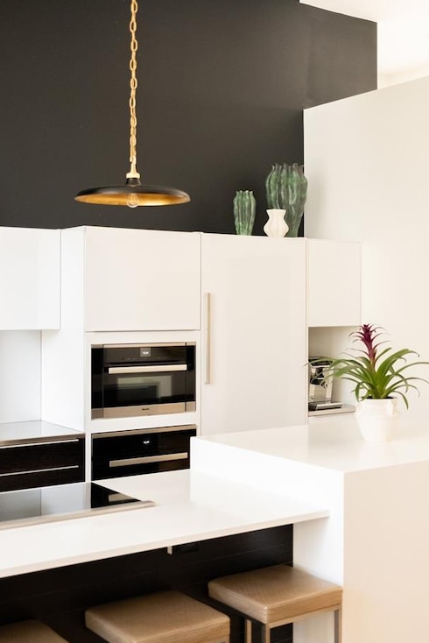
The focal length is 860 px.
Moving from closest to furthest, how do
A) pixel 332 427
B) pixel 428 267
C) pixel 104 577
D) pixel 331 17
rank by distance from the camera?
1. pixel 104 577
2. pixel 332 427
3. pixel 428 267
4. pixel 331 17

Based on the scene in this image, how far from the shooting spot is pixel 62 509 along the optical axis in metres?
2.71

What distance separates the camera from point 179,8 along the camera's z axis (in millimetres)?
5287

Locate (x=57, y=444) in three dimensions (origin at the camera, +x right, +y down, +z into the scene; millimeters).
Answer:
(-779, 610, 4325)

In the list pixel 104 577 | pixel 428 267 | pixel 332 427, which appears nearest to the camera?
pixel 104 577

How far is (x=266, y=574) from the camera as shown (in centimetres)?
290

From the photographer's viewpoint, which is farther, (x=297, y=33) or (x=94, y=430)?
(x=297, y=33)

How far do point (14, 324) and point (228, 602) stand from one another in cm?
211

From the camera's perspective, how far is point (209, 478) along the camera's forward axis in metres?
3.31

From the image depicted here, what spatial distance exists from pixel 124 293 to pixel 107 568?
2027 mm

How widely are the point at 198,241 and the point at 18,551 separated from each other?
8.93ft

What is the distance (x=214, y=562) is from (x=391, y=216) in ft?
9.69

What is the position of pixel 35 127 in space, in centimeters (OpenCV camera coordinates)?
(-98, -107, 474)

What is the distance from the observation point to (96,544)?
2351mm

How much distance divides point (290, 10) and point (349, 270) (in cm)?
184

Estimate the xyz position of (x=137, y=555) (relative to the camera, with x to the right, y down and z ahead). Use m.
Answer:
(-0.24, 0.73, 2.72)

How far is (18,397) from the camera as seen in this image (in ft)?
15.5

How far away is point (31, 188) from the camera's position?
15.5ft

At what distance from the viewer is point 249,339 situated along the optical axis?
16.4 feet

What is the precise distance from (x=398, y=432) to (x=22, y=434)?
1.86 metres

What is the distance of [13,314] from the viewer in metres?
4.36

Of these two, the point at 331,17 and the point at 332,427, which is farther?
the point at 331,17
